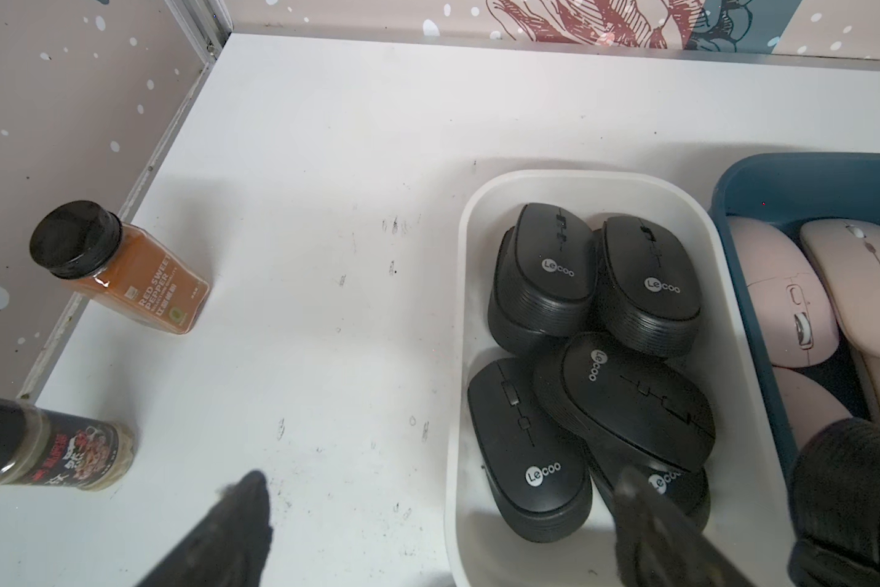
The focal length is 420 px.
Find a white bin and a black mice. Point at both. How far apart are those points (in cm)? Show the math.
White bin: pixel (528, 586), depth: about 23.4 cm
Black mice: pixel (536, 470), depth: about 23.4 cm
Difference in the image plane: about 6.2 cm
Depth difference = 23.4 - 23.4 = 0.0 cm
Straight-line distance = sqrt(difference in the image plane^2 + depth difference^2) = sqrt(6.2^2 + 0.0^2) = 6.2 cm
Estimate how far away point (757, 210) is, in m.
0.32
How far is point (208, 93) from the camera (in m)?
0.43
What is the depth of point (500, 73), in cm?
42.6
